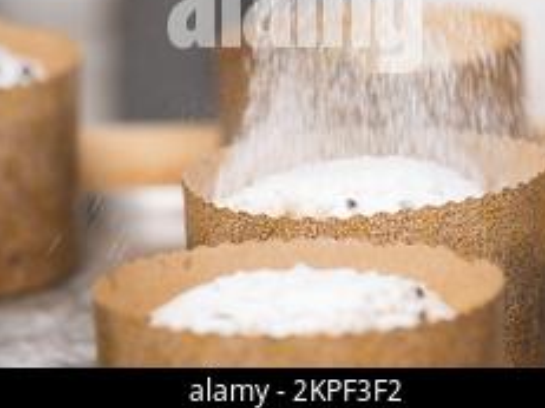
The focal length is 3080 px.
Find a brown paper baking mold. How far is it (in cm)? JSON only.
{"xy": [314, 350], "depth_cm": 103.0}
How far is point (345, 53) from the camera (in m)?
1.472
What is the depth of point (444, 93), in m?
1.459
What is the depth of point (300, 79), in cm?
148.7
